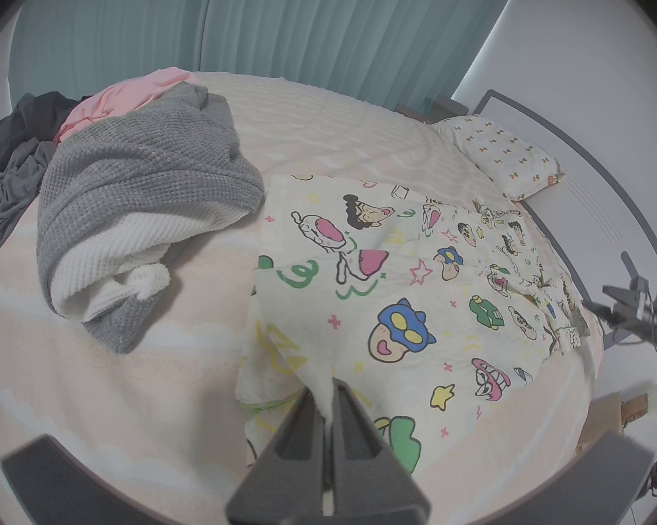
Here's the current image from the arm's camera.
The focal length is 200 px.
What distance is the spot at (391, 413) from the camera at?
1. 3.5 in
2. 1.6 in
1
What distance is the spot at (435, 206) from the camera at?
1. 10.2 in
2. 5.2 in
1
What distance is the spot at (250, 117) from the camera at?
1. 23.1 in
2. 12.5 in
2
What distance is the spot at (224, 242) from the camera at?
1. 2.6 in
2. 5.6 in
2
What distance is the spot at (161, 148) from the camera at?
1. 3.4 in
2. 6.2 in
1
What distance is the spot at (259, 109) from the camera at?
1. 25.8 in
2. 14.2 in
2
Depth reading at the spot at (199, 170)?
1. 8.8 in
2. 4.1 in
2
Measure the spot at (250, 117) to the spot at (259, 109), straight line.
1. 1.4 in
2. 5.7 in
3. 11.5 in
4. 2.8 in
4
